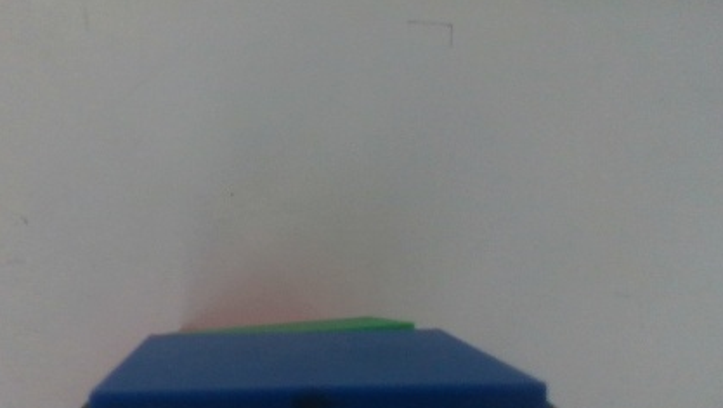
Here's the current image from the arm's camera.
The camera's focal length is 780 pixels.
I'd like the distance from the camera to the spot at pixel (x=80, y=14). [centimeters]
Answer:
It's about 24.1 centimeters away.
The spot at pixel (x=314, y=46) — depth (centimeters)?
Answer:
Roughly 25.4 centimeters from the viewpoint.
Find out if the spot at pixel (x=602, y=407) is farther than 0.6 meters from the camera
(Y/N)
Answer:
N.
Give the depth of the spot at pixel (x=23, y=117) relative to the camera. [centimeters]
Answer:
Somewhere near 23.3 centimeters.
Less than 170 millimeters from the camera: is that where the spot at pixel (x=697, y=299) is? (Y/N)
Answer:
N.
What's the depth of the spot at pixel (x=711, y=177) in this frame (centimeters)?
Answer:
It's roughly 27.7 centimeters from the lens.
